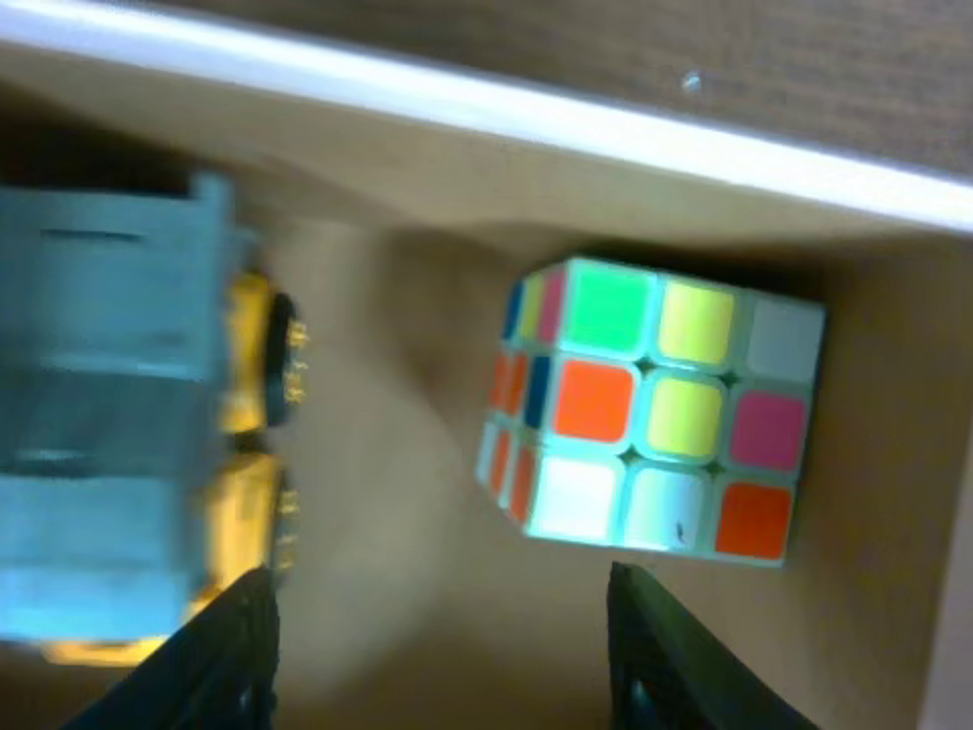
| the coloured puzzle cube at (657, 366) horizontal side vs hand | Right |
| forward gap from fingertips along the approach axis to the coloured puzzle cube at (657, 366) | 5 cm |
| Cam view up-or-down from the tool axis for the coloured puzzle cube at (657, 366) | Up |
